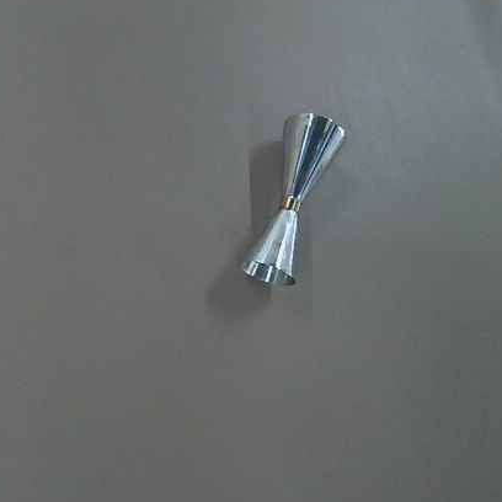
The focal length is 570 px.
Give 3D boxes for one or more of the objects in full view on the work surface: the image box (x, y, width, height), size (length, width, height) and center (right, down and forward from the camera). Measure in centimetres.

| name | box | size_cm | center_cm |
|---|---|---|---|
| silver metal jigger | [241, 113, 105, 172] | [12.0, 4.0, 3.9] | [2.8, -3.6, 42.0] |

